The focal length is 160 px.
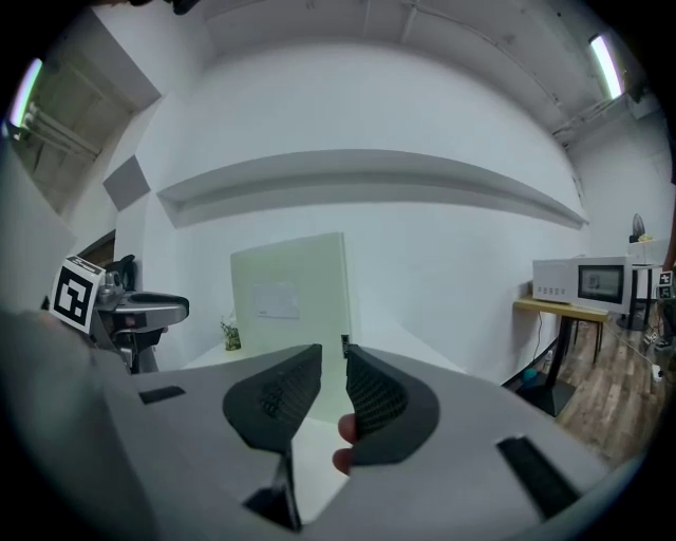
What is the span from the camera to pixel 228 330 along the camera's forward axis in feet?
1.698

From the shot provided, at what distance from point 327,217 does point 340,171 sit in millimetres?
232

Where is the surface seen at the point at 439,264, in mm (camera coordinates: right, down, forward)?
(485, -16, 695)

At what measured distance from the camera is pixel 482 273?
713 millimetres

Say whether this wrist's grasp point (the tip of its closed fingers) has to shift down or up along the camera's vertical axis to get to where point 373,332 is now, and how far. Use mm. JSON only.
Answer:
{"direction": "down", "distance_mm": 217}

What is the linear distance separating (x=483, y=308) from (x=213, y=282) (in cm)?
140.4

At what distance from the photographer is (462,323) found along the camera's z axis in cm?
69.3

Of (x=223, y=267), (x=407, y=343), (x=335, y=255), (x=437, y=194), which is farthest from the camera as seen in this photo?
(x=437, y=194)

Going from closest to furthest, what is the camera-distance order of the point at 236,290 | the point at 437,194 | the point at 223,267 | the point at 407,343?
the point at 236,290
the point at 407,343
the point at 223,267
the point at 437,194

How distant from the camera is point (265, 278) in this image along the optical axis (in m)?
0.253

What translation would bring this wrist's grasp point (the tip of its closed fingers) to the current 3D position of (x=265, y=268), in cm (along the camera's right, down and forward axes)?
(-11.6, -5.2, 14.7)

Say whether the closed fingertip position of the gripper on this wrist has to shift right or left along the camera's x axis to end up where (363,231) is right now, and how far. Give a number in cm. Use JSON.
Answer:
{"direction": "right", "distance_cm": 11.4}

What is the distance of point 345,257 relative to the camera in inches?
8.57

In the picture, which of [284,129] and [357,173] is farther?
[357,173]

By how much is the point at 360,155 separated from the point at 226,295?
2.726 ft

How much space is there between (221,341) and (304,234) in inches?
25.41

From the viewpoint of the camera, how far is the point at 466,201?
0.723m

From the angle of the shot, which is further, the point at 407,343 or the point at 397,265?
the point at 397,265

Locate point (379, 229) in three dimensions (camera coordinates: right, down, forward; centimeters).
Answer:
(17.9, -16.9, 68.1)

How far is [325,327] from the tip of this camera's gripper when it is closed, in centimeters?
12.3

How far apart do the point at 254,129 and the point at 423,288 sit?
1032 millimetres

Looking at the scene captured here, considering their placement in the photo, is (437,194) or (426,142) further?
(437,194)

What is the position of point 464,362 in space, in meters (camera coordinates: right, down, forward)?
(0.710, 0.540, 0.689)

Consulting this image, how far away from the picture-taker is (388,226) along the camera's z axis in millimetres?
684

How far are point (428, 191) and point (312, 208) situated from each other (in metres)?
0.588

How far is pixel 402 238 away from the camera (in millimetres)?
687

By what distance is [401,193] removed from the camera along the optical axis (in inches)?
27.40
